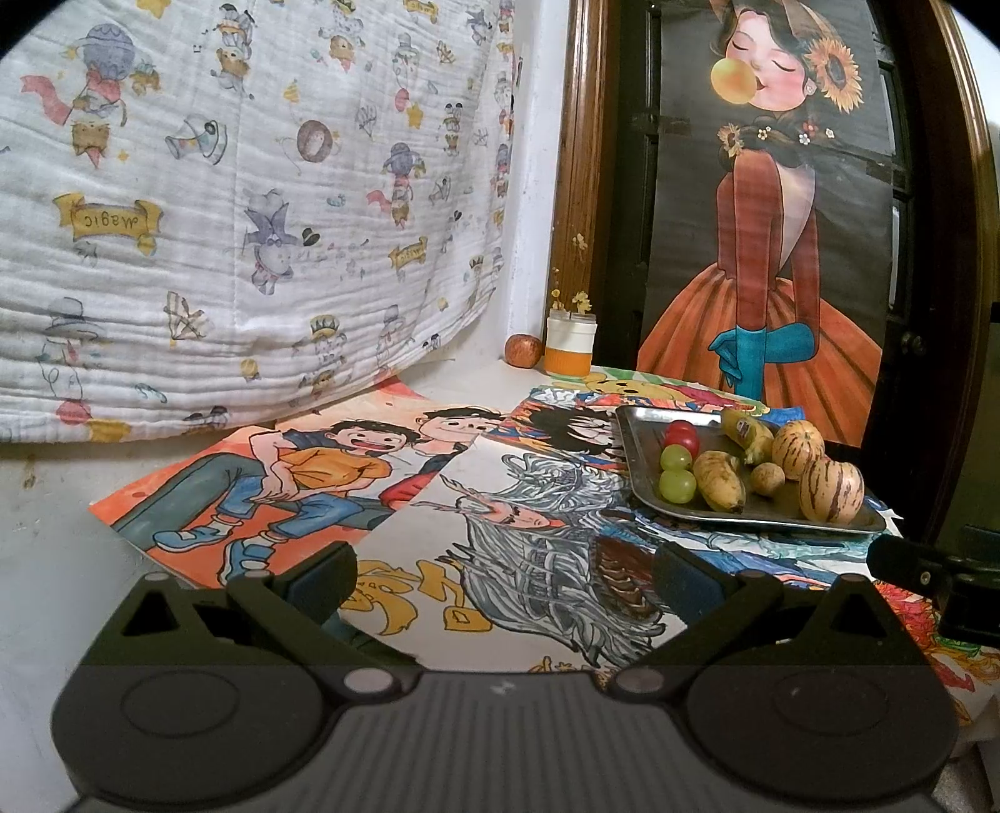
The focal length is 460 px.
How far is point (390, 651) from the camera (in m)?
0.13
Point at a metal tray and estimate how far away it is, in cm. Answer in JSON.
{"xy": [638, 463], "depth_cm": 34.8}
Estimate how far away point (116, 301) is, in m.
0.18
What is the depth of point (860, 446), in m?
0.87
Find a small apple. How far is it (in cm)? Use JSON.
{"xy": [524, 351], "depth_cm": 79.0}
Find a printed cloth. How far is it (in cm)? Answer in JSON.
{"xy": [219, 219], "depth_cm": 23.0}
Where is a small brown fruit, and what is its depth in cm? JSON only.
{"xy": [767, 479], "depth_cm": 32.2}
